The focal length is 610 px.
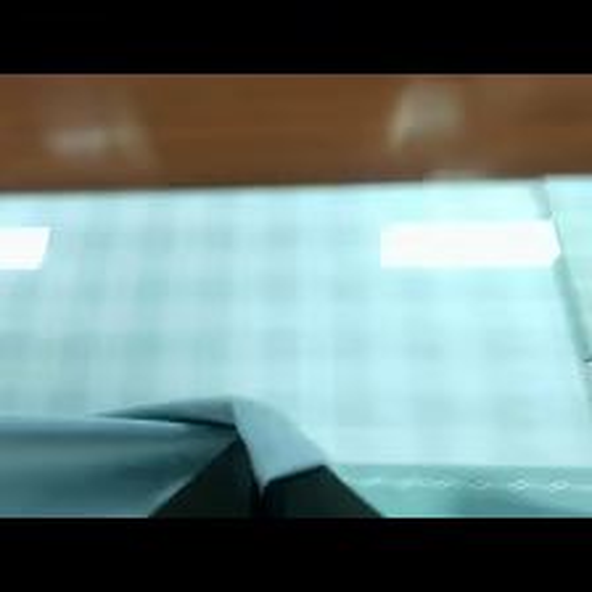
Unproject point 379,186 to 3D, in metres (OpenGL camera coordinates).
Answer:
(0.156, 0.182, -0.772)

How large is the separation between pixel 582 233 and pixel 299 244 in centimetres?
32.8

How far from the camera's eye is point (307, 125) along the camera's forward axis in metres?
0.790

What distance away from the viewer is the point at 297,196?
77.6cm

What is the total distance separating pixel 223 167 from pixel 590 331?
1.586 ft

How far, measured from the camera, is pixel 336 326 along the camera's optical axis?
2.257 ft

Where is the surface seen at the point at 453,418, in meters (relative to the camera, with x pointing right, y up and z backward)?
(0.202, -0.093, -0.623)

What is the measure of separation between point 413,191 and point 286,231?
0.168 metres

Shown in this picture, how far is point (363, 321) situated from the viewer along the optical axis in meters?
0.688

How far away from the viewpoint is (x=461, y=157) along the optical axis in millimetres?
779

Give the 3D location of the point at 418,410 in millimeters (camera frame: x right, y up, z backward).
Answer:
(169, -86, -631)

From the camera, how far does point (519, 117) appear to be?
2.460 feet

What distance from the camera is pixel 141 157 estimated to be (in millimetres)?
829

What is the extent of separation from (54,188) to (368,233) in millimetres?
422

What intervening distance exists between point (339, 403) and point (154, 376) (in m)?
0.207

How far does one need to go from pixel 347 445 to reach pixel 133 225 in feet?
1.283

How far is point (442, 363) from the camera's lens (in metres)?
0.653

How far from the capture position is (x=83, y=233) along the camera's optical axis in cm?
78.2
